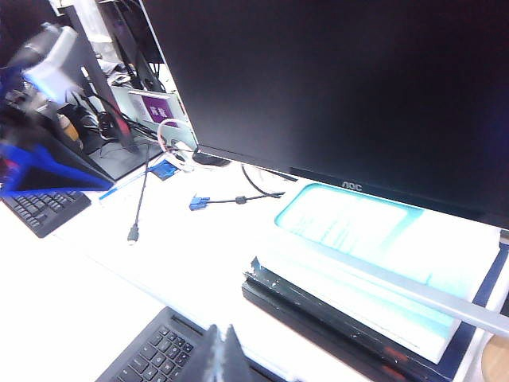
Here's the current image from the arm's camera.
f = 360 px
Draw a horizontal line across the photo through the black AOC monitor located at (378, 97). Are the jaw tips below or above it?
below

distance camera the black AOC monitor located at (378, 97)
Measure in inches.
approx. 12 inches

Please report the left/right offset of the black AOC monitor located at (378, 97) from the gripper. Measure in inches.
right: 4 inches

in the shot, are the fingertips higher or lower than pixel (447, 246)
lower

